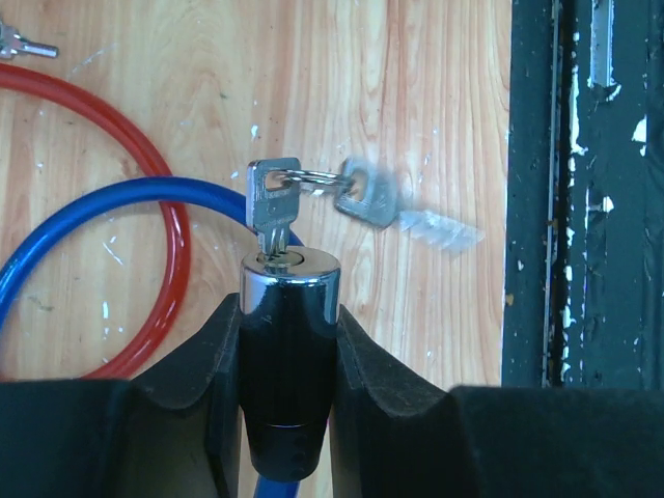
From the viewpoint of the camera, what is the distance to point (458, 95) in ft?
0.816

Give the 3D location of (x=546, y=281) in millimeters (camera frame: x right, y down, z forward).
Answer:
(115, 18, 251)

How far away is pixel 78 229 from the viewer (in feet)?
0.761

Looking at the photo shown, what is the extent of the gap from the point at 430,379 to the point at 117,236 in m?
0.182

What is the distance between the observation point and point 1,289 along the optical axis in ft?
0.709

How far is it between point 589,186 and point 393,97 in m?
0.115

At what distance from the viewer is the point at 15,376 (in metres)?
0.224

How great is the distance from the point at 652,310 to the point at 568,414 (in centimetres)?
25.7

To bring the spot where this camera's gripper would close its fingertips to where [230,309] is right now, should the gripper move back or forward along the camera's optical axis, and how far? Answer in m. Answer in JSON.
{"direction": "back", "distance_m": 0.021}

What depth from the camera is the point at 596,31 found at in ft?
0.841

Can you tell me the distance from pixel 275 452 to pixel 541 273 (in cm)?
19.3

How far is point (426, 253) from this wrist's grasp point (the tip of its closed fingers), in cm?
11.3

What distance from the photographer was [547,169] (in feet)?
0.837

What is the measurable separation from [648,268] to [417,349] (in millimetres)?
129

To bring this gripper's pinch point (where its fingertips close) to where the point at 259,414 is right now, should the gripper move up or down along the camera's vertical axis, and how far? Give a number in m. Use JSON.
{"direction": "down", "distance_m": 0.021}

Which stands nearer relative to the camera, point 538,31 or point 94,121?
point 94,121

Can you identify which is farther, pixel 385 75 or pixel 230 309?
pixel 385 75

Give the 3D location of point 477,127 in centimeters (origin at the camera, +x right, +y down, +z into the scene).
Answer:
(7.8, -6.6, 24.8)

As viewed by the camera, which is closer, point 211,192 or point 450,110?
point 211,192

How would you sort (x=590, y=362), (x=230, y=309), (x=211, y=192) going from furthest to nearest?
(x=590, y=362), (x=211, y=192), (x=230, y=309)

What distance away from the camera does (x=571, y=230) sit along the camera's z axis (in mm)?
248

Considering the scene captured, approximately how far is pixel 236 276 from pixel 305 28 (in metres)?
0.141

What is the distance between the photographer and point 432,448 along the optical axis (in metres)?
0.046

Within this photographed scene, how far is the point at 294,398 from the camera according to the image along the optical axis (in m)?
0.106

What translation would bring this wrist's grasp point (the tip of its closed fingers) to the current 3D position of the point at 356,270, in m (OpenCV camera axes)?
(0.025, -0.009, 0.090)

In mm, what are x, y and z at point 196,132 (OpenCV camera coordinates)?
(-74, -64, 239)

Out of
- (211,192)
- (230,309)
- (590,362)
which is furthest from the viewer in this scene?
(590,362)
